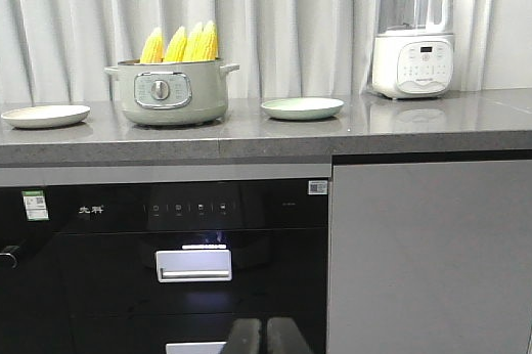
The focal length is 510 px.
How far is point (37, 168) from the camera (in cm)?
103.0
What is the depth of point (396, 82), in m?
1.33
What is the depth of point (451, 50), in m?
1.31
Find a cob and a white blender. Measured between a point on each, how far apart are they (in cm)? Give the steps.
Cob: pixel (152, 51), depth ≈ 129.2 cm
White blender: pixel (413, 43), depth ≈ 129.5 cm
Offset in the image plane ≈ 66.2 cm
Depth offset = 129.5 − 129.2 = 0.3 cm
Total distance = √(offset in the image plane² + depth offset²) = √(66.2² + 0.3²) = 66.2 cm
